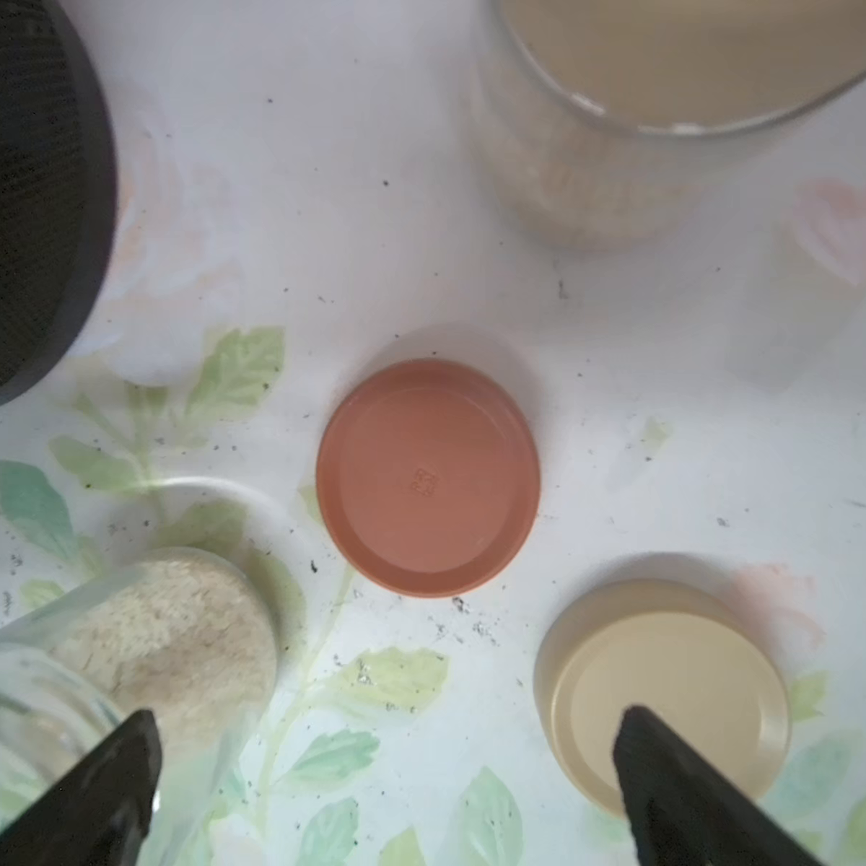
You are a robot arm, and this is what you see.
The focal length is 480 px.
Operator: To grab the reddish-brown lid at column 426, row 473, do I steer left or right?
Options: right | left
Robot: right
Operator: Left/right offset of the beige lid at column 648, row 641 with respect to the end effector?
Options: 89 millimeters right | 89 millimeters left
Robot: 89 millimeters right
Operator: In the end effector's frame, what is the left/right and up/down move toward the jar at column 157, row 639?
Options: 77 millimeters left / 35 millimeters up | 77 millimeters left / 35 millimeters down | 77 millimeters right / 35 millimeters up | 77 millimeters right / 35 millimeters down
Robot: 77 millimeters left / 35 millimeters down
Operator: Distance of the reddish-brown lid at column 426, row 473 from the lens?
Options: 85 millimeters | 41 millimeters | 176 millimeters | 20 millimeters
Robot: 176 millimeters
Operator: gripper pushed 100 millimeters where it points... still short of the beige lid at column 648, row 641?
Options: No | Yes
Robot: No
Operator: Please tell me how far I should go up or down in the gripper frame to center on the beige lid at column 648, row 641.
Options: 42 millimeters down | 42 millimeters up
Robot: 42 millimeters down
